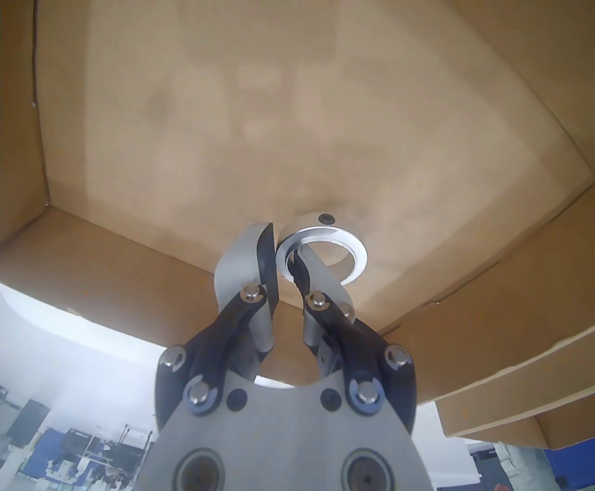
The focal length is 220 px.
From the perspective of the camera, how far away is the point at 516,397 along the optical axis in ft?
0.603

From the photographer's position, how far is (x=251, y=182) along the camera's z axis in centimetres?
13.4

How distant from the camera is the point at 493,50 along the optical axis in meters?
0.087

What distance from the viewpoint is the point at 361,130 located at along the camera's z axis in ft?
0.372

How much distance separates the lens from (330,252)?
161mm

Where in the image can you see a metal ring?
(320, 230)

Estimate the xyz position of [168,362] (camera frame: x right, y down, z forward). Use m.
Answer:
(-0.038, 0.037, 0.068)

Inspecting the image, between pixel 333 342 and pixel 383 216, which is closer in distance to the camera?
pixel 333 342

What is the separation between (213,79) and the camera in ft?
0.341

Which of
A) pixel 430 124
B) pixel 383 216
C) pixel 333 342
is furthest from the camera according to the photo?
pixel 383 216

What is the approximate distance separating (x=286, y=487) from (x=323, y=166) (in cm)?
12.7

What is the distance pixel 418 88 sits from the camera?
0.329ft

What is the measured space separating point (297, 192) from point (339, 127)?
0.042 metres

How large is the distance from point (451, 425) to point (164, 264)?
328mm

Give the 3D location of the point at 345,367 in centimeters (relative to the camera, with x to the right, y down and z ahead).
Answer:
(1.7, 3.7, 6.7)

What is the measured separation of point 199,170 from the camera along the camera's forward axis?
132 millimetres

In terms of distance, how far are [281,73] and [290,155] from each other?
1.49 inches

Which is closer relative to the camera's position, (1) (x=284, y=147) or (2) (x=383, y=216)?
(1) (x=284, y=147)
